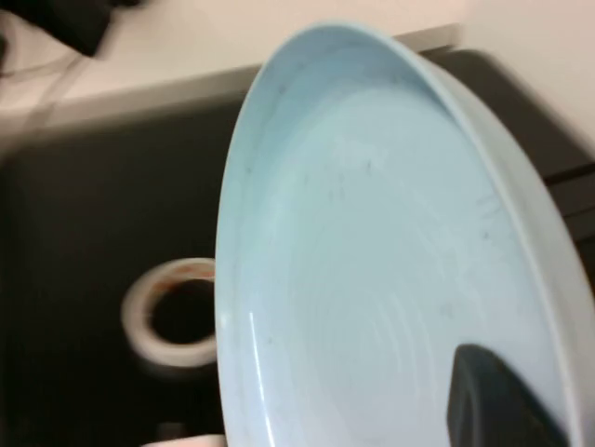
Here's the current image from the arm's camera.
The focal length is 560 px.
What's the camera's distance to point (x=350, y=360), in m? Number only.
0.186
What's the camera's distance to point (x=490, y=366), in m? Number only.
0.103
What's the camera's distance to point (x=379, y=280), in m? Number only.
0.161
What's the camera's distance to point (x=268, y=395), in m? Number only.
0.236
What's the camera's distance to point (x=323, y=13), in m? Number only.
0.743
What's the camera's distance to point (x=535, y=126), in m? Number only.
0.624
